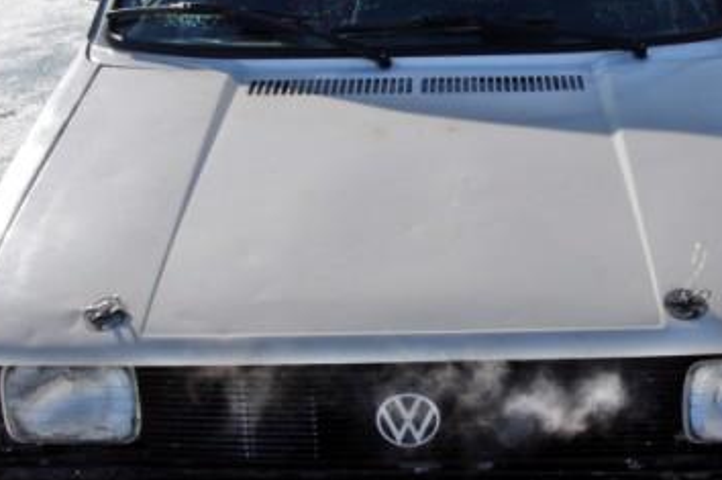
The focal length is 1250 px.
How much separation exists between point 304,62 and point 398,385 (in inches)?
45.1

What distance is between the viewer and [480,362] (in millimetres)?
2234

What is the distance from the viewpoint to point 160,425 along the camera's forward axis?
239 cm

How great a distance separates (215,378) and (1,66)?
491 centimetres

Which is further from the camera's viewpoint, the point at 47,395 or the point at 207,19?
the point at 207,19

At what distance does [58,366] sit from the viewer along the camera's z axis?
7.72ft

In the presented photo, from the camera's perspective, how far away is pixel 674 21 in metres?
3.22

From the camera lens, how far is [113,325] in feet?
7.72

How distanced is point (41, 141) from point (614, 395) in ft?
4.90

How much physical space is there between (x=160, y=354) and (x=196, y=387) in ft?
0.32

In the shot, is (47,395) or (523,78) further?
(523,78)

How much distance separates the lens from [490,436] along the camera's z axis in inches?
90.6

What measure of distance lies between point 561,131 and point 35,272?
3.73 ft

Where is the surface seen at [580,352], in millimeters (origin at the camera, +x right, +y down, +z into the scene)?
(386, 199, 2192)

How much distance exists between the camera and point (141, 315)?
7.75ft

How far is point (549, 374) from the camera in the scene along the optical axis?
2.24 meters

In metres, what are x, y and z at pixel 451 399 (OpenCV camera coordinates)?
(0.17, 0.29, 2.28)

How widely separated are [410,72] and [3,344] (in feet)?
3.93

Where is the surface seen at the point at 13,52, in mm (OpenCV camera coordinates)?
(-1851, -1017, 7076)

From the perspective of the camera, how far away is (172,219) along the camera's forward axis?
8.61 feet
